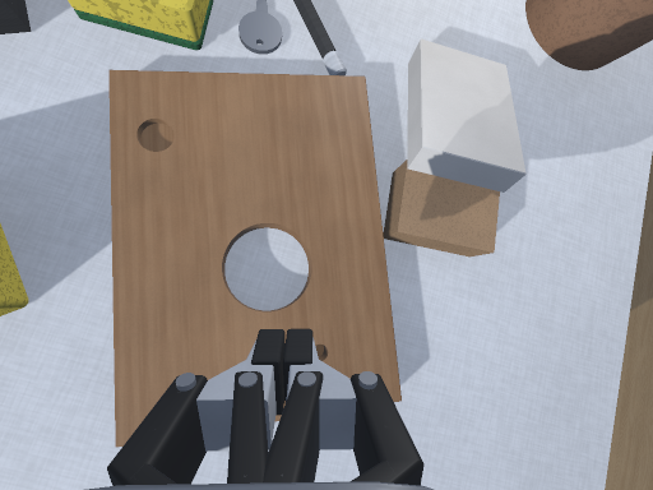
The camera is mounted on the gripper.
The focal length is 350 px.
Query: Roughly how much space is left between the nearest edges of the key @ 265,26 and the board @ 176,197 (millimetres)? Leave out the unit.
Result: 21
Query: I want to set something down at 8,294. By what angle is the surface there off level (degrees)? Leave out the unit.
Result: 90
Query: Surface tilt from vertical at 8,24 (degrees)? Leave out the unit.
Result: 0
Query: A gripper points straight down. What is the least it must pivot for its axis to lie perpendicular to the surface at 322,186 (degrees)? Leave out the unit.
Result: 0
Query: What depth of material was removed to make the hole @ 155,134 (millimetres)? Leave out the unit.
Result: 5
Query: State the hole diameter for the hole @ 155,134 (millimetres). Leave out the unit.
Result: 17
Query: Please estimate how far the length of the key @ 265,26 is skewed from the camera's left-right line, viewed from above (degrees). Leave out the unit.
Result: 77
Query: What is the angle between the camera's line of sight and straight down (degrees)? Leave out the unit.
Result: 13
